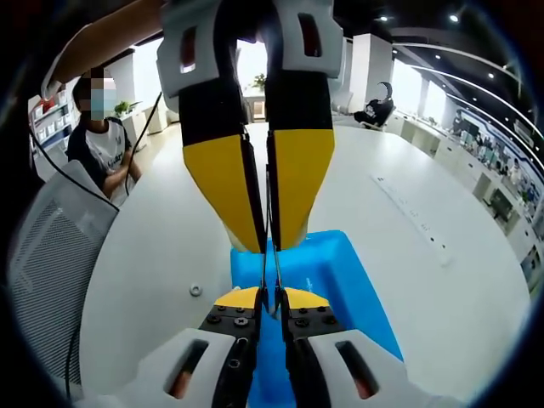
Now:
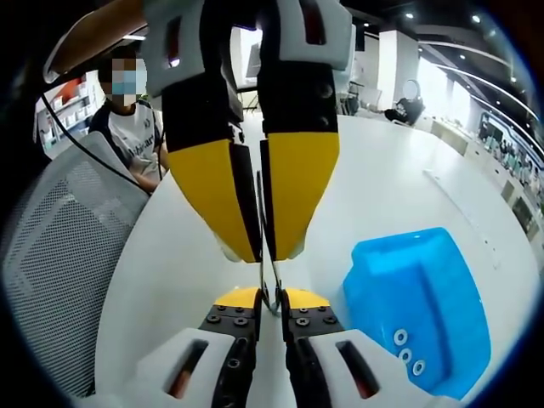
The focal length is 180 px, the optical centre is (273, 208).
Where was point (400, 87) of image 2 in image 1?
[372, 88]
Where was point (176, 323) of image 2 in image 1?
[130, 301]
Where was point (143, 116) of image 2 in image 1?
[115, 133]
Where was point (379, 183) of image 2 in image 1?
hidden
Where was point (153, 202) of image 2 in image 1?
[120, 215]
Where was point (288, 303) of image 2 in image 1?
on the gripper
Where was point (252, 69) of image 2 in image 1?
hidden
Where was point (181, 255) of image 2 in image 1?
[136, 254]
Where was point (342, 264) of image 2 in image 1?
hidden
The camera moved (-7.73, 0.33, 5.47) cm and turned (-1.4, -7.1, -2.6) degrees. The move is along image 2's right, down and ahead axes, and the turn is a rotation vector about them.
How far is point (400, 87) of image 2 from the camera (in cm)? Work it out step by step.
Match in image 1: (372, 88)
Lens distortion: too large to triangulate
Depth by eye ≈ 237.4 cm
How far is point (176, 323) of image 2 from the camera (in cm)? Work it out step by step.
Match in image 1: (130, 301)
Lens distortion: too large to triangulate
Depth by eye ≈ 11.6 cm
